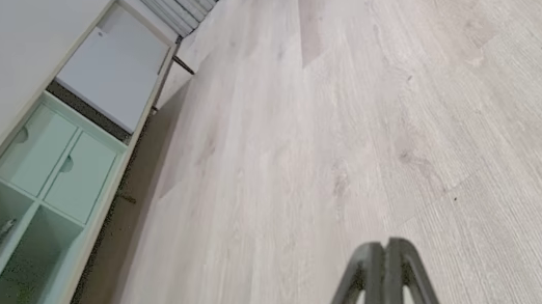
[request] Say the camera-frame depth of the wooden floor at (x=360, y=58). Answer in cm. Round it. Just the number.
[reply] 142
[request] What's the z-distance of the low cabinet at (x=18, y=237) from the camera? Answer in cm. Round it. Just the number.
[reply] 158
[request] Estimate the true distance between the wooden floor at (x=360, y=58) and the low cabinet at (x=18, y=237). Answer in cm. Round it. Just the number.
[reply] 106
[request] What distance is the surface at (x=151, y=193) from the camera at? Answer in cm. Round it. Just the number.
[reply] 219
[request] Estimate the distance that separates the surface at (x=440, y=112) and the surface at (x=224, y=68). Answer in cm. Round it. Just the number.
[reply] 174
